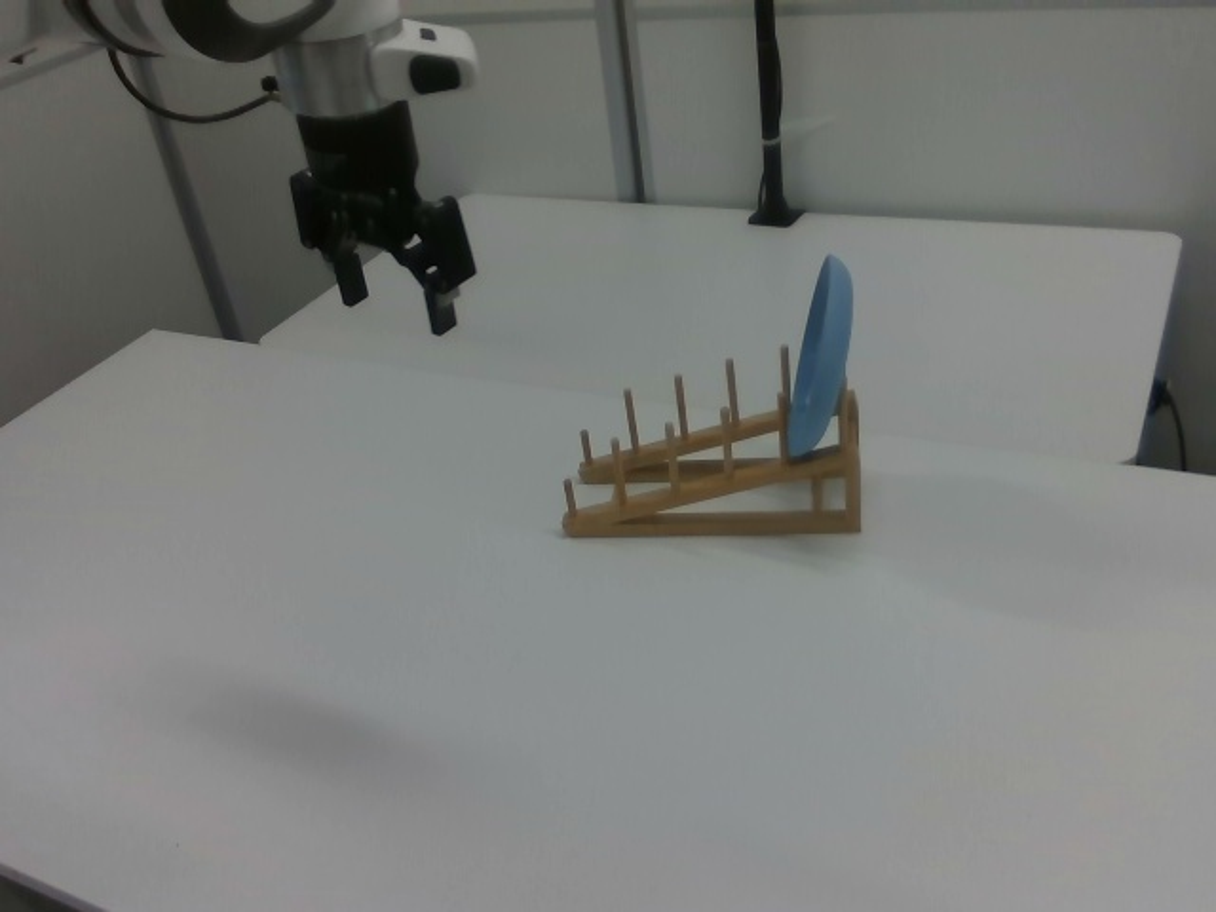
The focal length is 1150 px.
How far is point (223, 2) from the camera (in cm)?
61.8
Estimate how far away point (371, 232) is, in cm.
80.5
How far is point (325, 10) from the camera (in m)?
0.687
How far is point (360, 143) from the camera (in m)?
0.753
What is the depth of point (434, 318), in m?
0.831
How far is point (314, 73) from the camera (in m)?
0.718
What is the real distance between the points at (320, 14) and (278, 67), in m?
0.064
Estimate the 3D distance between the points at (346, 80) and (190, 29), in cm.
11.7
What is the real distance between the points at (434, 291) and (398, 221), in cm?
5.6
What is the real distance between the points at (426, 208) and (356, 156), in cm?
5.5
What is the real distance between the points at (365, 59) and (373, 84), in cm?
1.6
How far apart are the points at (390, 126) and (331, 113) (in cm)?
4.1
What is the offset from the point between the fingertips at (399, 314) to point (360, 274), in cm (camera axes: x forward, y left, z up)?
1.4, 3.3, 3.2
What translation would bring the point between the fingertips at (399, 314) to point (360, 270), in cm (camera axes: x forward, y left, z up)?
1.3, 3.3, 3.5
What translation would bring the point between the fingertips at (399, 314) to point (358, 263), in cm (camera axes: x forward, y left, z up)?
0.9, 3.4, 4.0
